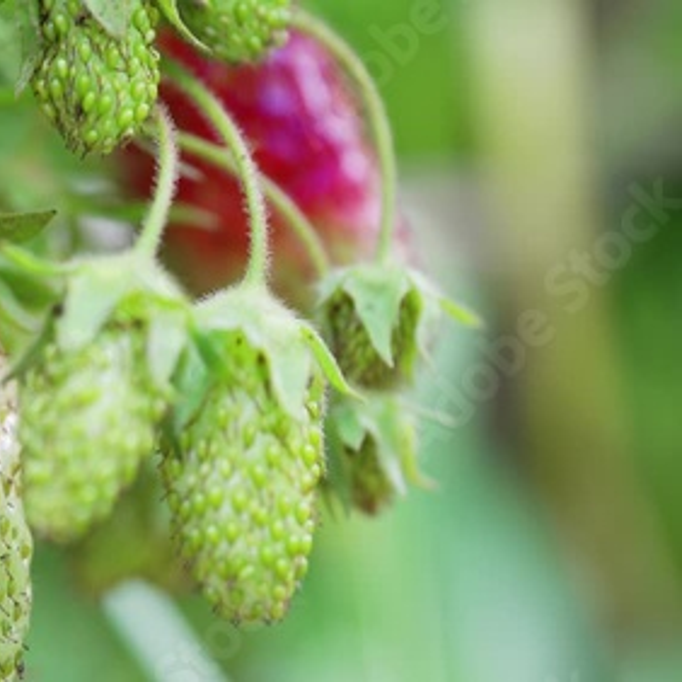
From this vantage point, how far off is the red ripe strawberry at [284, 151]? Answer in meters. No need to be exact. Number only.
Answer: 0.23
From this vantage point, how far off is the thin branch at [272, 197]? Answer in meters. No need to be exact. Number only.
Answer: 0.19
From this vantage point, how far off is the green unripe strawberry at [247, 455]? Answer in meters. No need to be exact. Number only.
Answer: 0.17
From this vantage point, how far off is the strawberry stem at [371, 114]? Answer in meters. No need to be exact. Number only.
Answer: 0.19
